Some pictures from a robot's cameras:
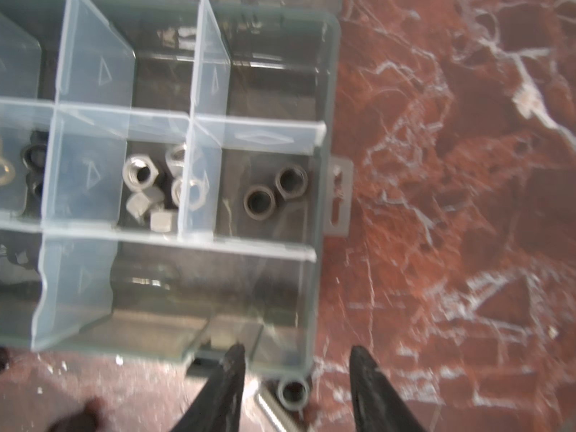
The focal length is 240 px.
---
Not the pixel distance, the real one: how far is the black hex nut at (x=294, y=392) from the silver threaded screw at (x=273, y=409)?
0.018 meters

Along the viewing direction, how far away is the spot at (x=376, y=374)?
0.074 meters

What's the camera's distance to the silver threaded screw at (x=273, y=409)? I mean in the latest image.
0.172 meters

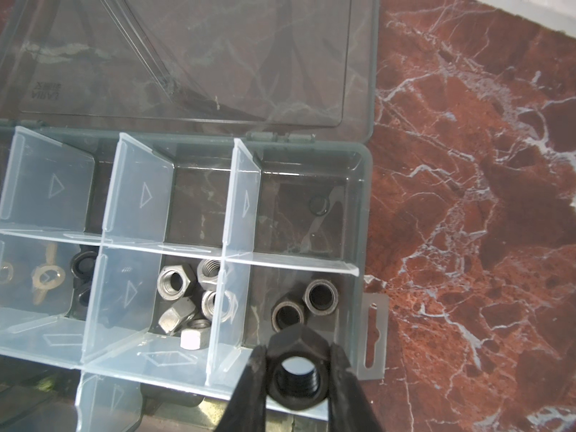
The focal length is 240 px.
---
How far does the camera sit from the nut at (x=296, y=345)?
0.084 meters

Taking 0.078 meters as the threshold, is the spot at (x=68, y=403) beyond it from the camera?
yep

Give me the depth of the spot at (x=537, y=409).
0.153 meters

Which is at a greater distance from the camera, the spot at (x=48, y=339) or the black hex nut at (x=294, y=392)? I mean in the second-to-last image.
the black hex nut at (x=294, y=392)

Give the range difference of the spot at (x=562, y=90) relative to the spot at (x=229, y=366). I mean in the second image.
0.024 meters

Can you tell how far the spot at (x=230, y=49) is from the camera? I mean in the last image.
0.209 meters

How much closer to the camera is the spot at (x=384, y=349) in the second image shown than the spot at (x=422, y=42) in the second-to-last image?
0.054 meters

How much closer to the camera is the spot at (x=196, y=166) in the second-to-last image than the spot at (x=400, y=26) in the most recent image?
0.051 meters

